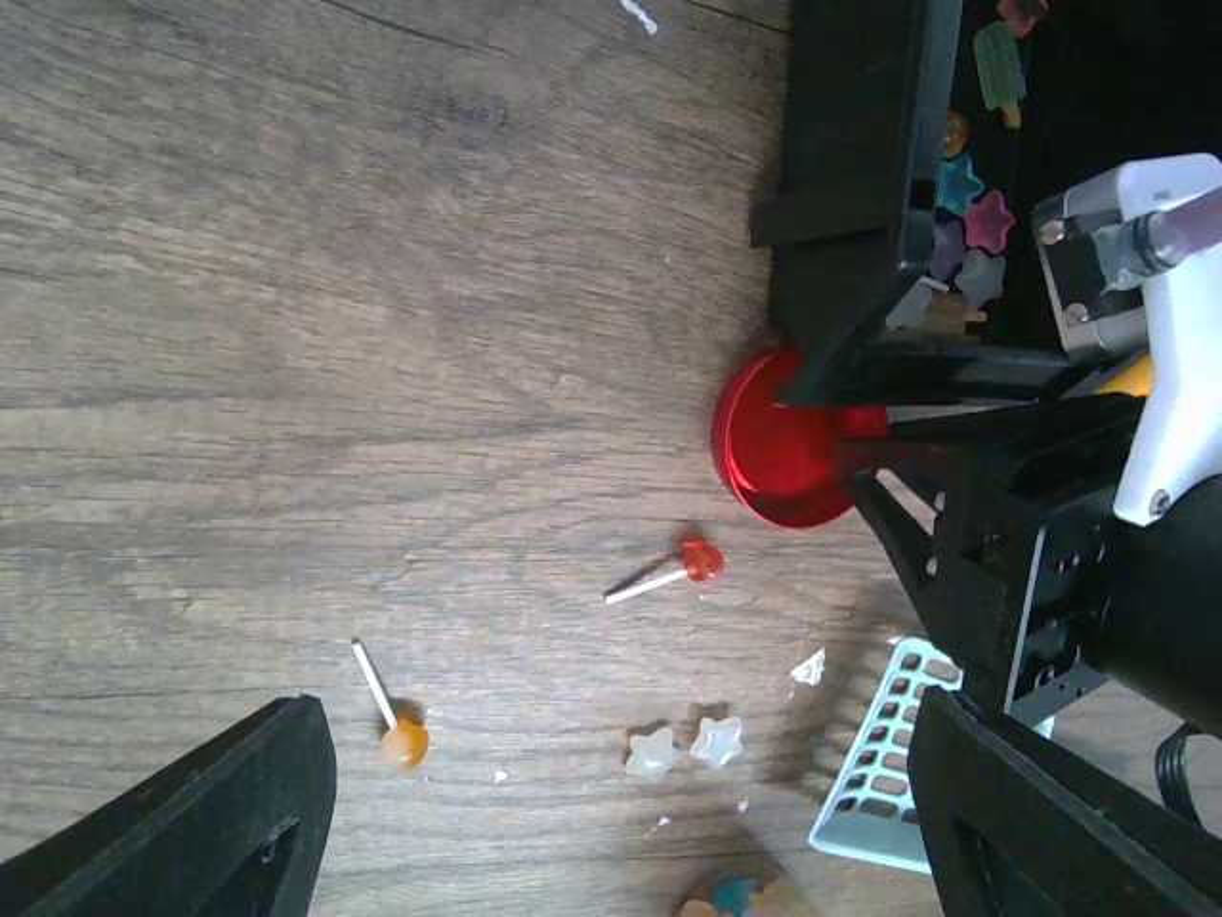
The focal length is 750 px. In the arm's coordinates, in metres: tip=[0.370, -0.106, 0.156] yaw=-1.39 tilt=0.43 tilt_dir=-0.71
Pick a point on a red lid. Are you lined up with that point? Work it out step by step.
Red lid: at (770, 447)
Spot straight below the gripper: (461, 504)
Offset right in the picture ~ 0.106 m
Offset up in the picture ~ 0.012 m
Picture right, in the arm's axes = (cos(yaw), sin(yaw)) = (cos(-1.39), sin(-1.39)) = (0.180, -0.984)
Picture up, in the arm's axes = (-sin(yaw), cos(yaw)) = (0.984, 0.180)
Move = offset right * picture right + offset up * picture up = 0.106 * (0.180, -0.984) + 0.012 * (0.984, 0.180) = (0.031, -0.102) m
Target = tip + move = (0.370, -0.106) + (0.031, -0.102) = (0.401, -0.208) m
Distance to move = sqrt(0.031**2 + (-0.102)**2) = 0.107 m
Lined up (within 0.02 m)? 0.107 >= 0.02, so no
